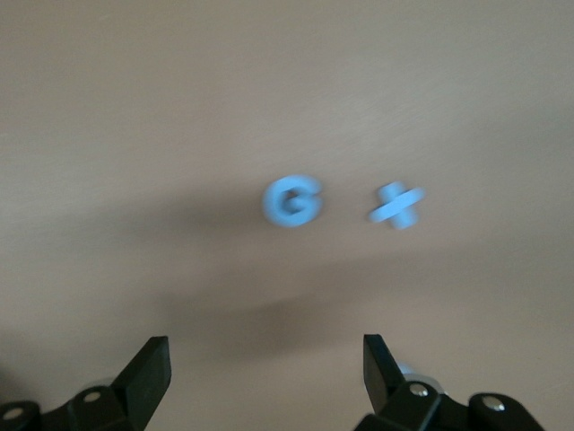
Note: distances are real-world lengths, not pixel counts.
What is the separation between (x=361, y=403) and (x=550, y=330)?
0.137 m

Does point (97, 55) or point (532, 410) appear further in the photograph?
point (532, 410)

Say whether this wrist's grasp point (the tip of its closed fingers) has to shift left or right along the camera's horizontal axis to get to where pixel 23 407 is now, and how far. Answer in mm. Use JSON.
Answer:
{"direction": "left", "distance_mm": 66}

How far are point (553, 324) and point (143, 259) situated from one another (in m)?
0.280

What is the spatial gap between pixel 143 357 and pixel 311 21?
8.00 inches

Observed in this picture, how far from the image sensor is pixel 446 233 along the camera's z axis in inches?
8.89

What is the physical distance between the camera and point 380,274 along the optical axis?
0.231 metres

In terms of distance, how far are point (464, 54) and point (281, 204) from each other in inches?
5.73

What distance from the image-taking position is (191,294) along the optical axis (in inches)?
9.33

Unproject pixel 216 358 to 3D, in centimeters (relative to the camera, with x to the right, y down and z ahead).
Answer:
(-5.1, 9.9, 24.3)

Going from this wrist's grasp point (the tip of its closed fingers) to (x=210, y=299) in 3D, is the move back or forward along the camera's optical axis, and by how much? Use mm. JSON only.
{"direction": "forward", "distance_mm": 73}

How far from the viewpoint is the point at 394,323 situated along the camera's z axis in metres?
0.235

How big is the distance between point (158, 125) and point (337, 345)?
18.9 cm

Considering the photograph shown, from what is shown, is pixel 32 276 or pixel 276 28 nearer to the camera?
pixel 276 28

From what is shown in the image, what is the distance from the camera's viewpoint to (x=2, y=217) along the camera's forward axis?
0.235 metres

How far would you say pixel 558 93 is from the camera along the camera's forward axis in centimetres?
21.2

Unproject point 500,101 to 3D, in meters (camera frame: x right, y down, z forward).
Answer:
(0.132, -0.072, 0.214)

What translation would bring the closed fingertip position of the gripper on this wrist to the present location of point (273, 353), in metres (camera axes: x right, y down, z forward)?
(0.000, 0.035, 0.077)

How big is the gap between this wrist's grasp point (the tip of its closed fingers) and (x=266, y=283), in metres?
0.072

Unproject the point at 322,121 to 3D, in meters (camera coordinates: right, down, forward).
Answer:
(0.021, -0.060, 0.219)

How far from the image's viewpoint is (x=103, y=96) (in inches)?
8.72

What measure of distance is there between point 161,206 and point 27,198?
9.3 cm

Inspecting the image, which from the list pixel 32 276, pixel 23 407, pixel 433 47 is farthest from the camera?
pixel 32 276

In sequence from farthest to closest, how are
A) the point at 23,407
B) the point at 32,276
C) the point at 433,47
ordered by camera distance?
1. the point at 32,276
2. the point at 433,47
3. the point at 23,407

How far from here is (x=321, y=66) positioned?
0.215m

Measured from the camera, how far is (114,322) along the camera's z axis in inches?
9.52
